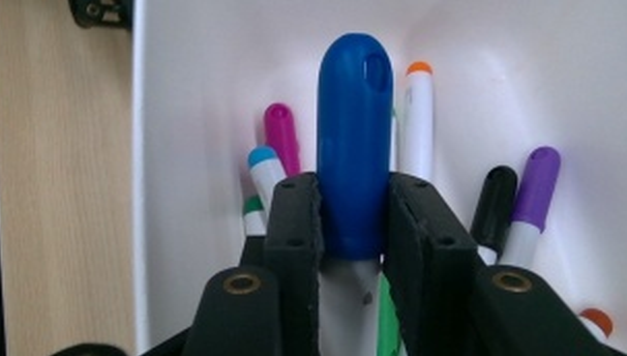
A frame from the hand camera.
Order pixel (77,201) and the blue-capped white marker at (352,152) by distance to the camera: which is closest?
blue-capped white marker at (352,152)
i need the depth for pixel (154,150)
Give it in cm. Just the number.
9.5
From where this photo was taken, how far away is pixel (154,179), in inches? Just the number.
3.7
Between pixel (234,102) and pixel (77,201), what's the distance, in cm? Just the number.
9.9
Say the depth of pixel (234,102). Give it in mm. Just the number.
222
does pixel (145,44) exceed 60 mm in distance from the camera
yes
